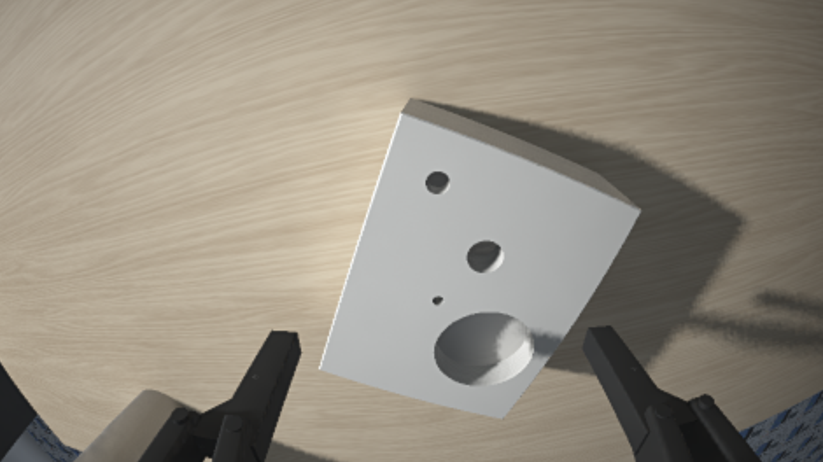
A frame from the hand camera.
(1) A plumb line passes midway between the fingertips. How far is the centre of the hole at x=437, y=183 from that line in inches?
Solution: 1.7
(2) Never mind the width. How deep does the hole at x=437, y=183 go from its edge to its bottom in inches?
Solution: 0.3
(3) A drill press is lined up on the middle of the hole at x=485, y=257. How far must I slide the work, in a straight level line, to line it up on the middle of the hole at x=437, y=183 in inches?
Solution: 1.2
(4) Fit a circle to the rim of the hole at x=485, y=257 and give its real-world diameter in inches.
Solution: 0.5
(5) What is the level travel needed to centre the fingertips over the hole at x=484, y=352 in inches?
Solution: 1.1
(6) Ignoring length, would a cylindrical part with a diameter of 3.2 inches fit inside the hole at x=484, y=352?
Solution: no
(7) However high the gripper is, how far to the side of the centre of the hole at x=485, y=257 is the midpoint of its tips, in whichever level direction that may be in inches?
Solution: 0.9
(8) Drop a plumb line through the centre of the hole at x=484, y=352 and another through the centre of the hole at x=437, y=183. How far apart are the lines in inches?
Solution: 2.8
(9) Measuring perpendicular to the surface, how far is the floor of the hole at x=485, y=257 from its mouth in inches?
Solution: 0.5
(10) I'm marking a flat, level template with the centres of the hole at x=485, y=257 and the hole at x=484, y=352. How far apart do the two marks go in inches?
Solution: 1.7
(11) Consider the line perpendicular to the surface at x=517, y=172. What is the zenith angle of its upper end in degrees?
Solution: 0
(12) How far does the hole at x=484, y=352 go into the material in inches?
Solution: 0.5
